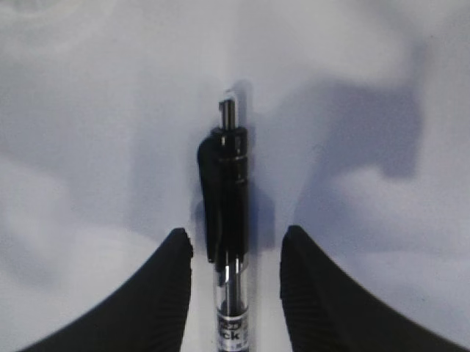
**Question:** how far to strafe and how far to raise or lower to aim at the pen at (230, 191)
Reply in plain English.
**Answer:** Relative to where the gripper currently aims, the pen at (230, 191) lies 0.1 cm left and 1.9 cm up.

